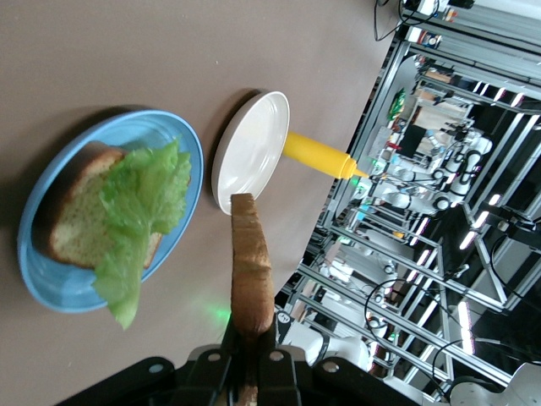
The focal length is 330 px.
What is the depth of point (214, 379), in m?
0.102
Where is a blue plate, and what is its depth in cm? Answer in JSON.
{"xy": [61, 287], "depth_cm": 28.5}
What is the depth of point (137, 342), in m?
0.484
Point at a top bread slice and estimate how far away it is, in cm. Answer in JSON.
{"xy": [68, 227], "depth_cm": 25.4}
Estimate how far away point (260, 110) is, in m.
0.497
